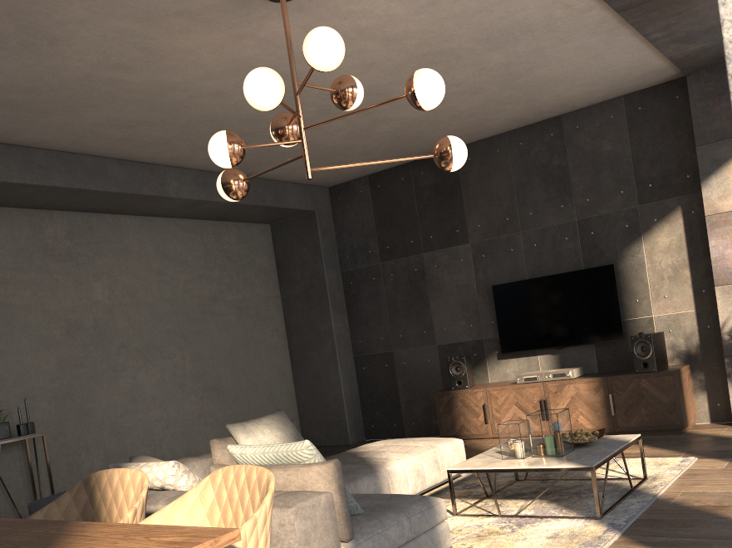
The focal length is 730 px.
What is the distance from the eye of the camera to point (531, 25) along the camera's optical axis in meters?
4.98

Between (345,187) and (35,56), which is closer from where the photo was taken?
(35,56)

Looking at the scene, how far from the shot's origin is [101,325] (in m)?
6.95

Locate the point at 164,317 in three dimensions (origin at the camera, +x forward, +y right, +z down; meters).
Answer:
(7.54, -2.06, 0.45)

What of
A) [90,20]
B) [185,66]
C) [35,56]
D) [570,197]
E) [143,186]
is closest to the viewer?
[90,20]

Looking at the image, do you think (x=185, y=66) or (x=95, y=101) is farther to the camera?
(x=95, y=101)

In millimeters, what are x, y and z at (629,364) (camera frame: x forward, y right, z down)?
(6817, 2482, 853)

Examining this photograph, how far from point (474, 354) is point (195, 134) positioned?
3587 mm

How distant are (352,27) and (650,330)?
3951mm

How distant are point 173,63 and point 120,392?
3469 millimetres

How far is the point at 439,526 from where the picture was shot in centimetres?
353

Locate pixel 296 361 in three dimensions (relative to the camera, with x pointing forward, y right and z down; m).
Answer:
(8.87, -0.85, 1.06)

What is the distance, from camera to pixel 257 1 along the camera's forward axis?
13.5 feet

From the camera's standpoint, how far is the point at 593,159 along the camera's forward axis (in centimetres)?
704

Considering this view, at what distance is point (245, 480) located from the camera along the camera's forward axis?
226 cm

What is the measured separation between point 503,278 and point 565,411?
3281mm

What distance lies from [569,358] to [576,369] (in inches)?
17.6

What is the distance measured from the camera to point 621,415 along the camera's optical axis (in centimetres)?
634

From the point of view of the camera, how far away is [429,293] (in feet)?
26.6

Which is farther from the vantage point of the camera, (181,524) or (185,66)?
(185,66)

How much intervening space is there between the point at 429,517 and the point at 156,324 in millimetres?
4718

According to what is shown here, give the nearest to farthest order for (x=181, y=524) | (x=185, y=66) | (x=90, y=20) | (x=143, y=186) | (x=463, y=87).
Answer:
(x=181, y=524)
(x=90, y=20)
(x=185, y=66)
(x=463, y=87)
(x=143, y=186)

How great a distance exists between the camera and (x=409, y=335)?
27.1 ft
